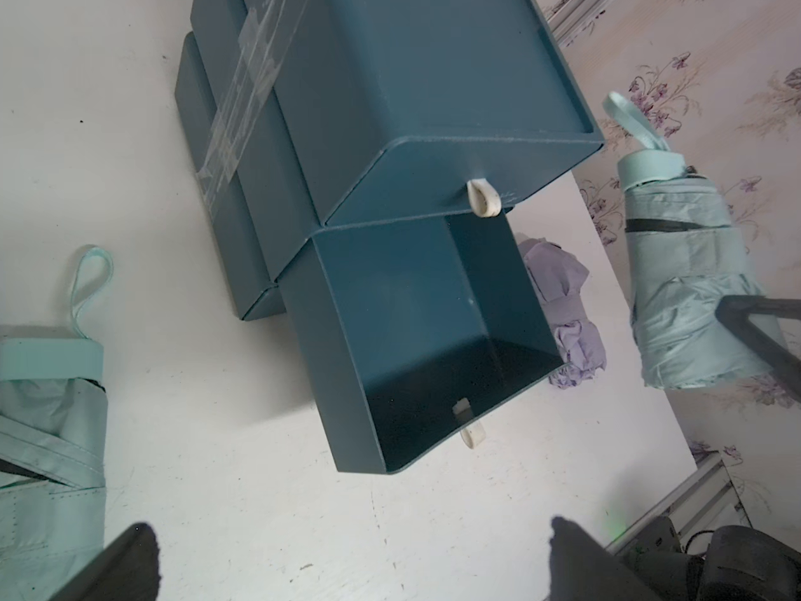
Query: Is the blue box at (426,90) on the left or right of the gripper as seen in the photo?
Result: right
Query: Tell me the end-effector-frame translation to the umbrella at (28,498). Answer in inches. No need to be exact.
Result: 7 in left, 4 in down and 4 in forward
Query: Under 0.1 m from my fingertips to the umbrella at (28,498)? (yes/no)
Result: no
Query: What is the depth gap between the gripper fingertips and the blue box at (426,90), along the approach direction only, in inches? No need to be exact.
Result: 6 in
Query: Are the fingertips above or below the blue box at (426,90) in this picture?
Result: below
